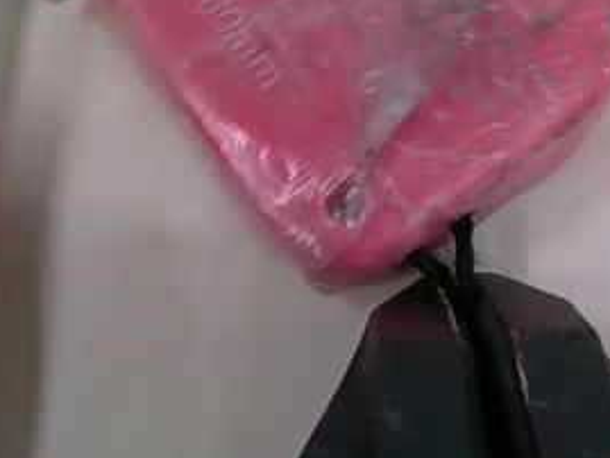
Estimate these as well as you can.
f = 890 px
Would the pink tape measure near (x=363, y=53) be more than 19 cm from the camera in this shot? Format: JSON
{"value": false}
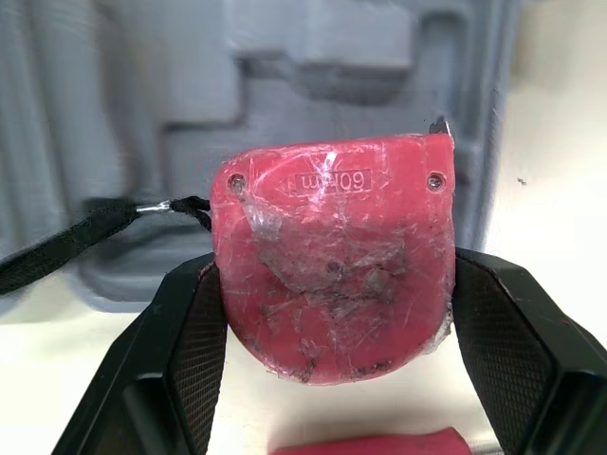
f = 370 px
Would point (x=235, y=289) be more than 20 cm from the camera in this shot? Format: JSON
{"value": false}
